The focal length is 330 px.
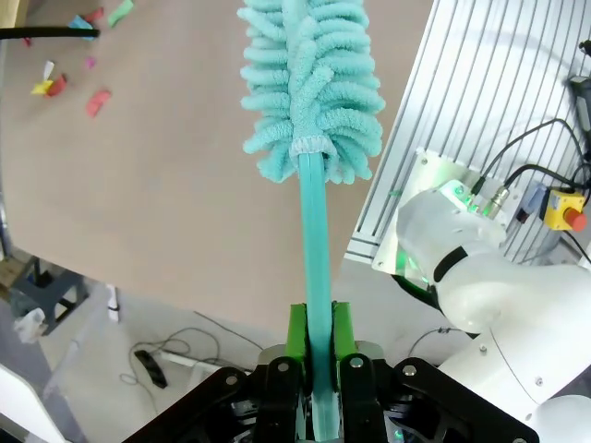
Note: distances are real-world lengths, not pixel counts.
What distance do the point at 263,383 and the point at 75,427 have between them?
4.187 metres

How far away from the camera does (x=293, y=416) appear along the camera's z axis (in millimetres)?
82

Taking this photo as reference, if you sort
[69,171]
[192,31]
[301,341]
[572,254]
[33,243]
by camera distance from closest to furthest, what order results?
[301,341] → [192,31] → [69,171] → [33,243] → [572,254]

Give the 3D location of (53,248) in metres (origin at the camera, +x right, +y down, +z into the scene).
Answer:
(-0.431, 0.037, 0.476)

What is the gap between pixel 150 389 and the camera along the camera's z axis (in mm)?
2048

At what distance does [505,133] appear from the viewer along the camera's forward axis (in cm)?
50.5

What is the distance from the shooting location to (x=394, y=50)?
1.117 ft

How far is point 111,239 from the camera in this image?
0.464 meters

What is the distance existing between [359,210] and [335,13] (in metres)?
0.324

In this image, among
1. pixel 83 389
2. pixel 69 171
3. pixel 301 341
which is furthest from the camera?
pixel 83 389

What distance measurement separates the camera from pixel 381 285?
60.40 inches

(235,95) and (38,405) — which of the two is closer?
(235,95)

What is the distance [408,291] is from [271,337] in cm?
125.1

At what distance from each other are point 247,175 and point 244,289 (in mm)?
179

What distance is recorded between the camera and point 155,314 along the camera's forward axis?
1.684 meters

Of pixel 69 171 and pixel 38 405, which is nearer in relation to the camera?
pixel 69 171

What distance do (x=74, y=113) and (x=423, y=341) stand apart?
1842 mm

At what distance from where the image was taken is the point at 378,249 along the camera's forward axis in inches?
23.91

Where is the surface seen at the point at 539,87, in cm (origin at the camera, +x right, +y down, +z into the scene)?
(43.9, -25.6, 46.2)

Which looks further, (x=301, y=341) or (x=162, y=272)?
(x=162, y=272)

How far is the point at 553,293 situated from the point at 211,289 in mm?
453

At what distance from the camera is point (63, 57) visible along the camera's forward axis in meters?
0.337

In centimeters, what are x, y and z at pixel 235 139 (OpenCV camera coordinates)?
(-7.7, -10.7, 39.5)
